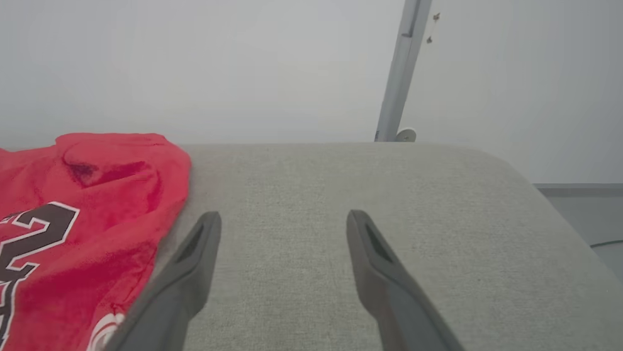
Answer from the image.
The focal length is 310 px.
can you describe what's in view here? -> a grey surface with a rounded corner fills most of the view, with some red fabric with dark, white-edged lettering or numbers lying on the left. two dark gripper fingers reach in from the bottom. behind it there's a plain pale wall and a grey pole.
Could you estimate how far point (577, 245) is from the camera (centimeters)? Leave out the unit. -> 34.4
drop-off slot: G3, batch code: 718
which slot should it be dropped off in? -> slot G3
When you look at this picture and think about how far things are from the camera, which would you say is nearer, the pale pole at (410, 40) or point (242, 269)? -> point (242, 269)
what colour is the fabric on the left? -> red
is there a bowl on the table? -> no, there isn't one
